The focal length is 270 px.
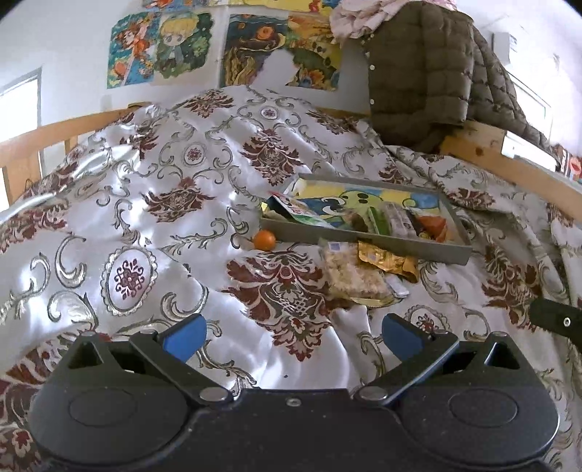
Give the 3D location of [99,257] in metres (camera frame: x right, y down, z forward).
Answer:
(-0.211, 0.008, 0.241)

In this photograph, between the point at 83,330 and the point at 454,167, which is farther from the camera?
the point at 454,167

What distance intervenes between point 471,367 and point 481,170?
67.7 cm

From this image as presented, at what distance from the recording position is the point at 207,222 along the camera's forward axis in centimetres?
43.5

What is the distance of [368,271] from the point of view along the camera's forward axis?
1.127 feet

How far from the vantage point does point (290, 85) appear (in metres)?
1.053

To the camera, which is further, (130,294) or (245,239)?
(245,239)

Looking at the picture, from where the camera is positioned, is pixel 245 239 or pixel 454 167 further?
pixel 454 167

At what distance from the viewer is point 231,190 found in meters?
0.584

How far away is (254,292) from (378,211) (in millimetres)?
313

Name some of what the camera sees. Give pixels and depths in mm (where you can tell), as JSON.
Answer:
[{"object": "tray", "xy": [345, 234], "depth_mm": 404}, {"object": "gold packet", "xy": [386, 260], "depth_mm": 366}, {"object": "clear bag", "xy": [351, 278]}]

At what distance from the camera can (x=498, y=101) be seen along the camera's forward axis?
0.638 m

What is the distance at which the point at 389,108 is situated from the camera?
0.844 meters

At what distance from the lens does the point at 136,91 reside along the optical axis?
92.5cm

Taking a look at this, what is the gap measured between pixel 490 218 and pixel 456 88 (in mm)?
458

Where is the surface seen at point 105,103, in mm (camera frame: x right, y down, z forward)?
(-891, -694, 910)

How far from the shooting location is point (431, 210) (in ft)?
1.798

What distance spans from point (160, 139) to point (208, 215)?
36.2cm
